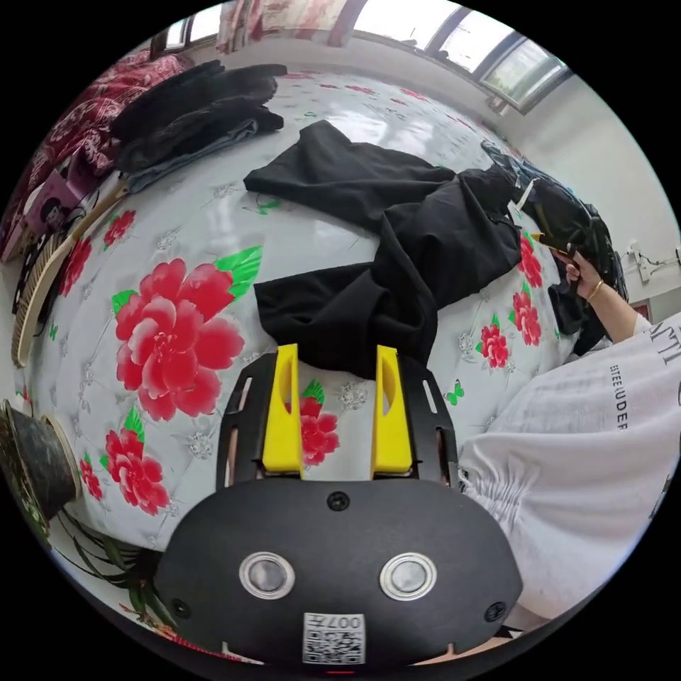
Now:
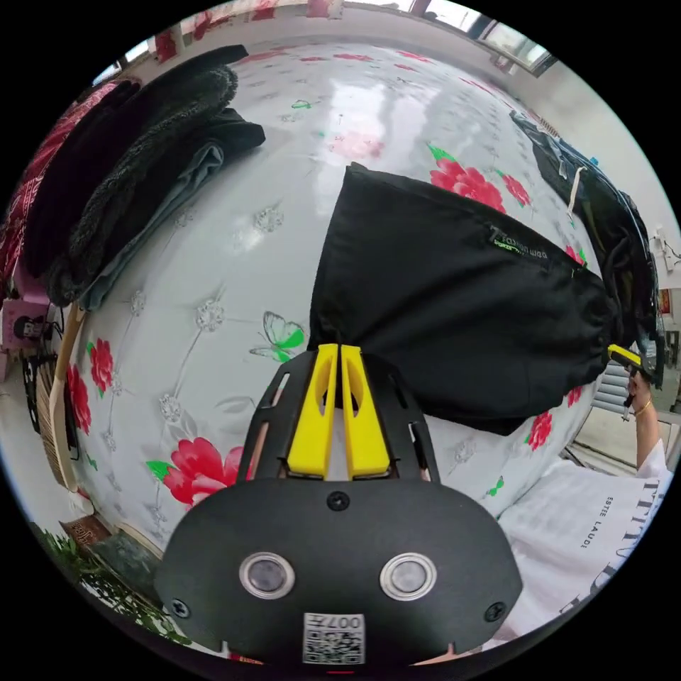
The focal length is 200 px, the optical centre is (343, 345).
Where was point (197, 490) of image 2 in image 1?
[144, 315]
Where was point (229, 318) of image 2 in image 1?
[235, 194]
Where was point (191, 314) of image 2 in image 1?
[210, 192]
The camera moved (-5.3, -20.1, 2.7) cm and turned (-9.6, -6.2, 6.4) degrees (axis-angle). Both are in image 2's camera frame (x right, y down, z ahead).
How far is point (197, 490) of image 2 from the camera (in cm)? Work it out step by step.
Match in image 1: (144, 315)
Lens distortion: too large to triangulate
Estimated depth ≈ 15.1 cm
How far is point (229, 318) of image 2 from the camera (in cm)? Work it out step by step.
Match in image 1: (235, 194)
Lens distortion: too large to triangulate
Estimated depth ≈ 15.8 cm
